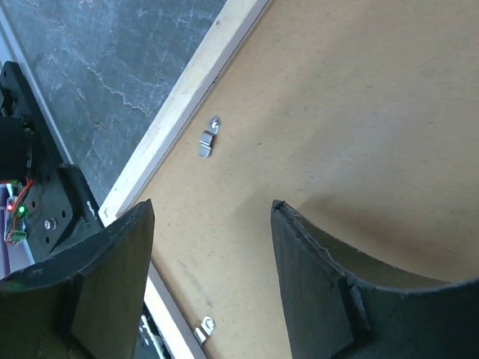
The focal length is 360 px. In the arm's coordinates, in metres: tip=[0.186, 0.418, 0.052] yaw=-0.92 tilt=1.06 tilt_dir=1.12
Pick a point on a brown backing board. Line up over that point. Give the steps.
Brown backing board: pixel (386, 98)
Spot straight below the gripper: (254, 203)
Gap right in the image ≈ 0.062 m
Gap up in the image ≈ 0.045 m
Image right, in the arm's axes = (cos(yaw), sin(yaw)) = (cos(-0.92), sin(-0.92)) = (0.606, -0.796)
Image up, in the arm's axes = (-sin(yaw), cos(yaw)) = (0.796, 0.606)
Move = gap right · image right + gap up · image up = 0.062 · (0.606, -0.796) + 0.045 · (0.796, 0.606) = (0.073, -0.022) m
New position = tip + move = (0.186, 0.418) + (0.073, -0.022) = (0.259, 0.396) m
Distance to move = √(0.073² + (-0.022)²) = 0.076 m
Lined up to begin with (within 0.02 m)? 0.076 ≥ 0.02, so no
